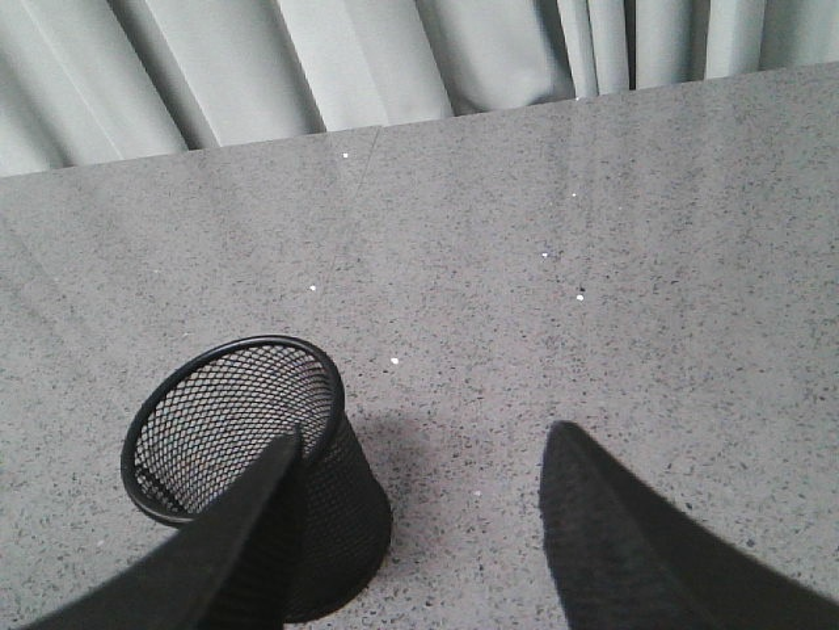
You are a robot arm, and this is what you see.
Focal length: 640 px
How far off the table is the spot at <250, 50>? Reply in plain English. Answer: Measured up from the table, the spot at <250, 50> is at 8.5cm.
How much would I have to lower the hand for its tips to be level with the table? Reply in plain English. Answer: To bring its tips level with the table, the hand must descend 18.1cm.
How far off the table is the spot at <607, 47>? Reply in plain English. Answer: Relative to the table, the height of the spot at <607, 47> is 3.5cm.
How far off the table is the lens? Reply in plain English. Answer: The camera is 28.1cm above the table.
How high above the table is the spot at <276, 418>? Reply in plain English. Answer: Relative to the table, the height of the spot at <276, 418> is 4.6cm.
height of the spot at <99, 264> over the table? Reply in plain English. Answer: Measured up from the table, the spot at <99, 264> is at 0.0cm.
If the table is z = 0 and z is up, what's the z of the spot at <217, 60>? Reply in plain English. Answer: The spot at <217, 60> is 8.5cm above the table.
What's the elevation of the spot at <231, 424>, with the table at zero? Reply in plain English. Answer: Relative to the table, the height of the spot at <231, 424> is 5.7cm.
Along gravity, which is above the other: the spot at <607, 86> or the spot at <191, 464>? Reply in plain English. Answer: Of the spot at <607, 86> and the spot at <191, 464>, the spot at <191, 464> is higher.
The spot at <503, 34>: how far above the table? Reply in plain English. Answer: Measured up from the table, the spot at <503, 34> is at 5.0cm.
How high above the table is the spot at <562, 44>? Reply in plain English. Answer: The spot at <562, 44> is 3.2cm above the table.
